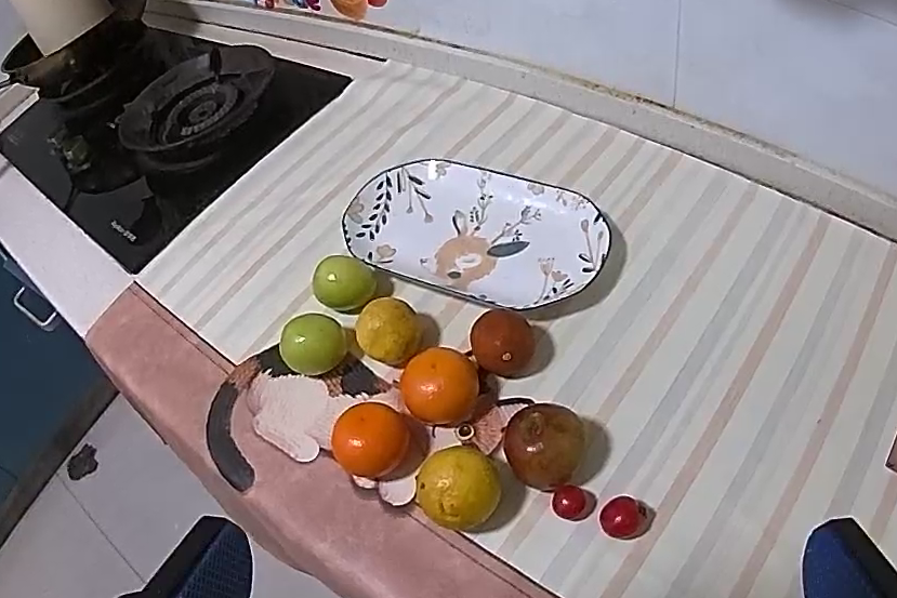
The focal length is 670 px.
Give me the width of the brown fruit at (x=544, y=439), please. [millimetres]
Maybe 60 millimetres.
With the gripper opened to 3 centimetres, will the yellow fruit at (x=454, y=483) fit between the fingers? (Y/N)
N
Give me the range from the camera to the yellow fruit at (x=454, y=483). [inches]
Maybe 18.5 inches.
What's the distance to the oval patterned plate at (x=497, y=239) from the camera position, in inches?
Roughly 26.2 inches from the viewpoint.
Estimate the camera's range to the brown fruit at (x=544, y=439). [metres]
It's roughly 0.487 metres from the lens.
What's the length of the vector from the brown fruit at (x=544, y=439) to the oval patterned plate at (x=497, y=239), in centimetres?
They're about 25.1 centimetres apart.
